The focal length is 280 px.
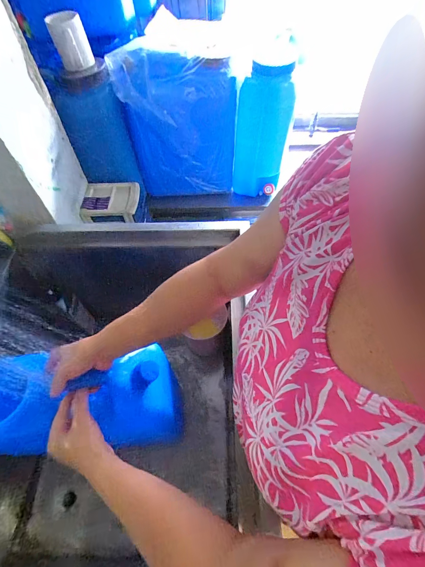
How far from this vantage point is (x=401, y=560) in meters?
0.14

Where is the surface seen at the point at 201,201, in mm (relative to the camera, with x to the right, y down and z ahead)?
(-41, -308, 1072)

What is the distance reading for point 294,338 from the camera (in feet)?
0.89

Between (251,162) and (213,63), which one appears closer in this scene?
(213,63)

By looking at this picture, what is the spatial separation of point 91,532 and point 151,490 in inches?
21.43

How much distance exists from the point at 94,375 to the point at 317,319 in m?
0.38

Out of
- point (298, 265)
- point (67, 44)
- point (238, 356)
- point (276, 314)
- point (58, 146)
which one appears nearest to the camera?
point (298, 265)

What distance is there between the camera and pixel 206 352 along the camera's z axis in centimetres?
93.6

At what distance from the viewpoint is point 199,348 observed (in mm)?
938

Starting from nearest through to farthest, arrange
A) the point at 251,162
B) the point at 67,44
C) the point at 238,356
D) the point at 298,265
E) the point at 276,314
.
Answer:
the point at 298,265 → the point at 276,314 → the point at 238,356 → the point at 67,44 → the point at 251,162

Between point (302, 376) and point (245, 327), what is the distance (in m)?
0.12

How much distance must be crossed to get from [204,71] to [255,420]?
0.84 meters

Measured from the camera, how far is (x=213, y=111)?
83.6 cm

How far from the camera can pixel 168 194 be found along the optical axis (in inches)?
40.67

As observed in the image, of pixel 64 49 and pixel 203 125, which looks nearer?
pixel 64 49

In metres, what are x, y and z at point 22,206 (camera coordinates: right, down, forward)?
(-0.448, -0.182, 0.668)

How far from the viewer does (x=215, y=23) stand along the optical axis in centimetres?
108.9

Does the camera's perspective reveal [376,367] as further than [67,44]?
No

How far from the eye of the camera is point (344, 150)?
0.826 feet

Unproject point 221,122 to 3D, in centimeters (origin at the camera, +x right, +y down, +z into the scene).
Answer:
(2.8, -49.4, 87.1)

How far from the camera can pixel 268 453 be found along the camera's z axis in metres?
0.26

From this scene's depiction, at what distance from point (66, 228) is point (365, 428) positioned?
0.69m

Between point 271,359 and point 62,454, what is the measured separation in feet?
1.08
